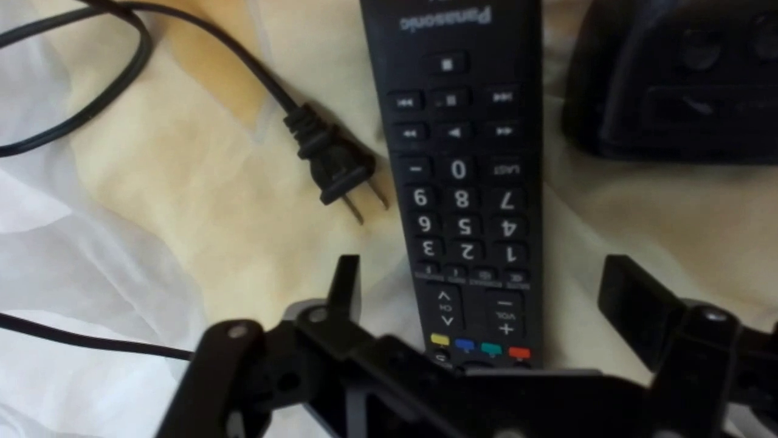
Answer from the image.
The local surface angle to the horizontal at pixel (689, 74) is 7°.
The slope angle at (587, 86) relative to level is 75°.
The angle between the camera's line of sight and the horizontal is 63°.
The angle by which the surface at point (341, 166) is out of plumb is 81°.
